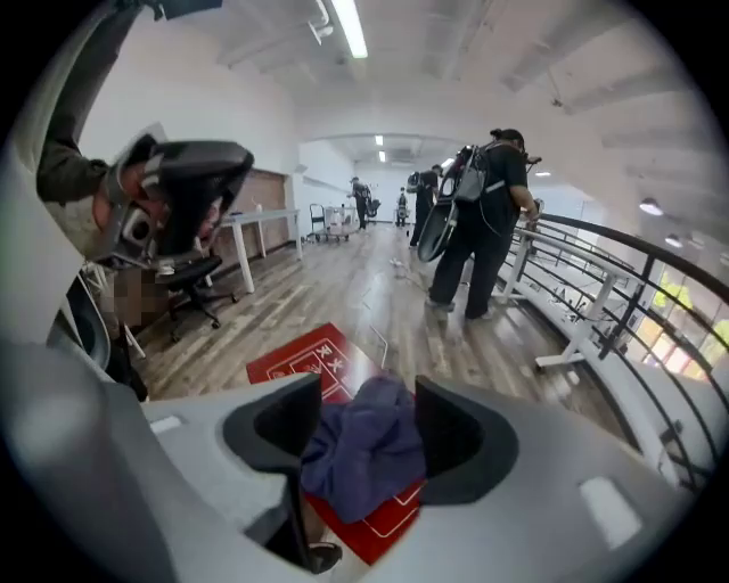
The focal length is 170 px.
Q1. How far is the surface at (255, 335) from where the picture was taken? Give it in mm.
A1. Its depth is about 1059 mm.

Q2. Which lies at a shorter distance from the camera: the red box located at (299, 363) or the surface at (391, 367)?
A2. The red box located at (299, 363) is closer.

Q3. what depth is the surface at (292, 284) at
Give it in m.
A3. Looks like 1.804 m.

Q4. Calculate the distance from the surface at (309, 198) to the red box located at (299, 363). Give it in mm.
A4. Approximately 4384 mm.

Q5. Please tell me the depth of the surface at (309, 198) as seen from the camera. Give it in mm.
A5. Depth: 3781 mm.

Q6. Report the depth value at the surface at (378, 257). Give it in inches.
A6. Approximately 108.7 in.

